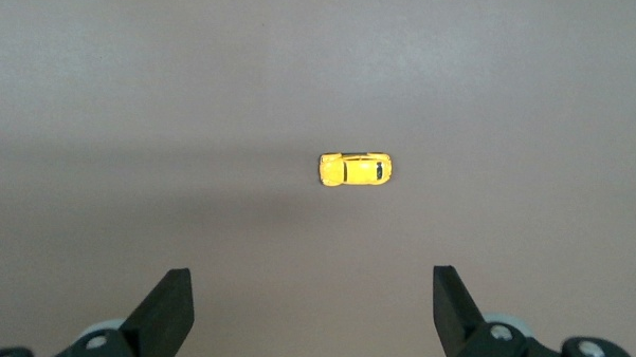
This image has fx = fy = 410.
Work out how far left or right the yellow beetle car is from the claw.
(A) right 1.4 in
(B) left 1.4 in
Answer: A
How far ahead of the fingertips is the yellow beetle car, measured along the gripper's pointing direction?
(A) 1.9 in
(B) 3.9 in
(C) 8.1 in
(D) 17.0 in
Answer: D
